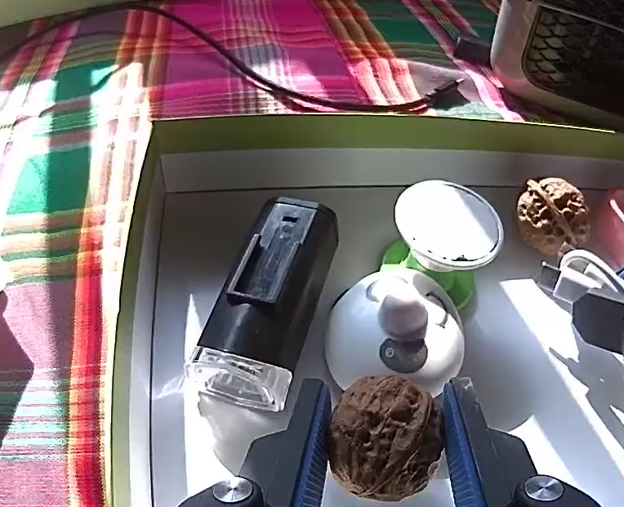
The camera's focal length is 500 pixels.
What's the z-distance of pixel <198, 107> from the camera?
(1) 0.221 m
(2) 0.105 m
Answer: 1
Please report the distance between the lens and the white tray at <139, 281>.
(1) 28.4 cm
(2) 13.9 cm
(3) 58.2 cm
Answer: 2
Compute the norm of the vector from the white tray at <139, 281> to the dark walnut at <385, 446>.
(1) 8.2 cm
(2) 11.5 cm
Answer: 1
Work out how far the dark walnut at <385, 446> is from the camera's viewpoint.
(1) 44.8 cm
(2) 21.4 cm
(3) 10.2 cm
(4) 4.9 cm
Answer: 3
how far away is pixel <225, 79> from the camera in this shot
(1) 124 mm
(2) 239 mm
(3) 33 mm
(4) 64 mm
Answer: 2
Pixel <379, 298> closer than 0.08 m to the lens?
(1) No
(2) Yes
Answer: 1
